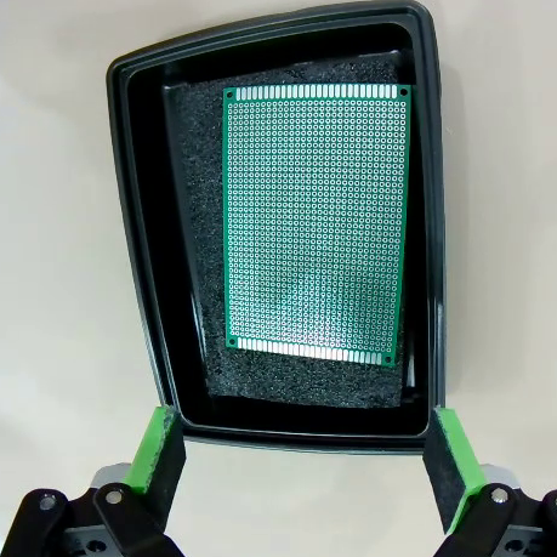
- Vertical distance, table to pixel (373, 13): 3 centimeters
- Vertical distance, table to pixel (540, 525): 12 centimeters
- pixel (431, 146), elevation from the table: 3 centimeters
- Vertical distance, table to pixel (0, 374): 0 centimeters
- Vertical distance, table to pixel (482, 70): 0 centimeters
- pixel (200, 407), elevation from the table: 2 centimeters
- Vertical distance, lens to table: 20 centimeters
